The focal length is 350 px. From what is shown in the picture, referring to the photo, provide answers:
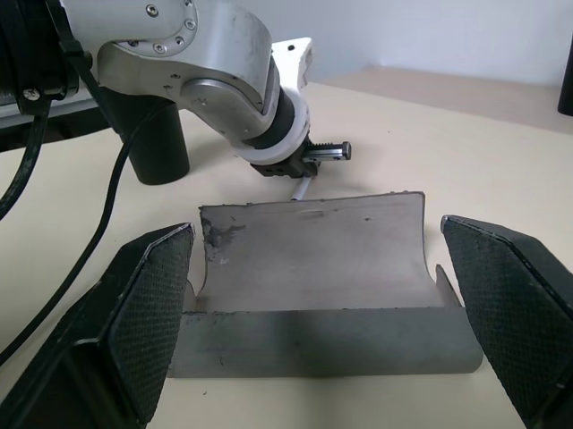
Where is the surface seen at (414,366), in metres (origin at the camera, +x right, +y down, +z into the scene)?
(0.060, 0.070, 0.160)

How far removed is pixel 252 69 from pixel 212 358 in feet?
0.498

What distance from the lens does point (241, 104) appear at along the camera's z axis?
20.3cm

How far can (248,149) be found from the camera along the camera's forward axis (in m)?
0.258

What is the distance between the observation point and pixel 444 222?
0.100 m

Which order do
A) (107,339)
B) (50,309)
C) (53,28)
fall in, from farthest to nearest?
1. (50,309)
2. (53,28)
3. (107,339)

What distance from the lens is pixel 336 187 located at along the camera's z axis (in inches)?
12.78

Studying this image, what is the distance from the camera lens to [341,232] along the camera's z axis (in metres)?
0.228

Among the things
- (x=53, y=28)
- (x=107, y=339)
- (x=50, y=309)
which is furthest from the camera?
(x=50, y=309)

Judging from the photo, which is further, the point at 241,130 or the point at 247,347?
the point at 241,130

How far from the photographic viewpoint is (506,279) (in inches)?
2.85

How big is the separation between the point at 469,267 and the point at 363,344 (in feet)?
0.284

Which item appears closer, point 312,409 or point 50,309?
point 312,409

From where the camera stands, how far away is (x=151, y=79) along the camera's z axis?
0.187 meters

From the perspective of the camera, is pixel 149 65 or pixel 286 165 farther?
pixel 286 165

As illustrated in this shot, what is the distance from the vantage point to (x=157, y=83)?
190 millimetres

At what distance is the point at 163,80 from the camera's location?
0.188m

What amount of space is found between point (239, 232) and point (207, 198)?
0.117 metres

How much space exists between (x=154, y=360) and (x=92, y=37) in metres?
0.152

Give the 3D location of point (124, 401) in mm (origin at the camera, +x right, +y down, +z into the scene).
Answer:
(-28, 33, 62)

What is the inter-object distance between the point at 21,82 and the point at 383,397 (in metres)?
0.211

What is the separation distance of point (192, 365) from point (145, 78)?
149 mm

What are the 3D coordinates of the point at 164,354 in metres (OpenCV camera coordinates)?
(-0.026, 0.031, 0.076)
